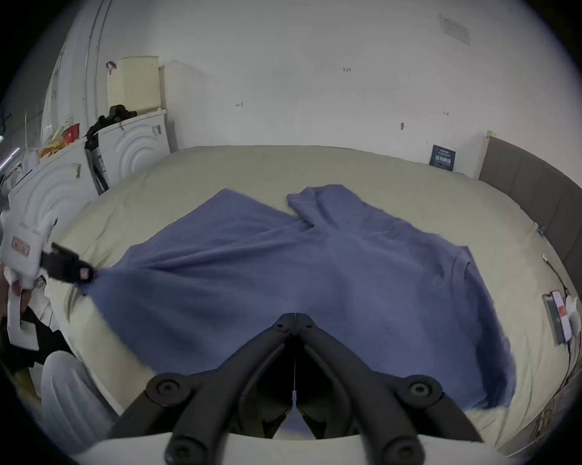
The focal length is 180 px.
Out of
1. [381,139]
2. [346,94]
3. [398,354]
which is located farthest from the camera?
[381,139]

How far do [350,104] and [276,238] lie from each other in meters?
0.946

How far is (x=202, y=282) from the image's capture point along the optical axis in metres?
0.211

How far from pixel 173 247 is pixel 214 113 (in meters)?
1.164

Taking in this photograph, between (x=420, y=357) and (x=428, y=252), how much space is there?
0.173m

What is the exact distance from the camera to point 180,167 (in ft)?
2.252

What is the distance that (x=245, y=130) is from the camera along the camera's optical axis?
1.034 metres

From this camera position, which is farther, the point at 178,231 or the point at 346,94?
the point at 346,94

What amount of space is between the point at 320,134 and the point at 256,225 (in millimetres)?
880

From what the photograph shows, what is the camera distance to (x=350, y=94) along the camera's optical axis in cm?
76.7

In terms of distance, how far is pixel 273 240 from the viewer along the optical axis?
26.5 cm

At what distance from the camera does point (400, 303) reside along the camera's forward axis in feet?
0.617

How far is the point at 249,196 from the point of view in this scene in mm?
396

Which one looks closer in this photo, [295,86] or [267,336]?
[267,336]

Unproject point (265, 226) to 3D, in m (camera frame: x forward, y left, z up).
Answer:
(0.299, 0.041, 0.010)

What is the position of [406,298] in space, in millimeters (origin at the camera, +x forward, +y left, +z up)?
(193, -147, -84)

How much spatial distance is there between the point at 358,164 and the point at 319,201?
396mm

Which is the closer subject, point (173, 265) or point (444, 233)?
point (173, 265)

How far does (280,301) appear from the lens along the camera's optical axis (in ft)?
0.643

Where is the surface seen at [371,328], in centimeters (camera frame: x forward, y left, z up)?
(16.7, -8.7, -10.4)

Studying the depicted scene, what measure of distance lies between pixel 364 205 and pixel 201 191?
39.9 cm

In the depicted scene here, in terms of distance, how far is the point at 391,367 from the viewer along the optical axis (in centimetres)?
12.9

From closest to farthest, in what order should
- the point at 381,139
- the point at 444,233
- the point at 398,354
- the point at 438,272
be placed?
the point at 398,354 → the point at 438,272 → the point at 444,233 → the point at 381,139
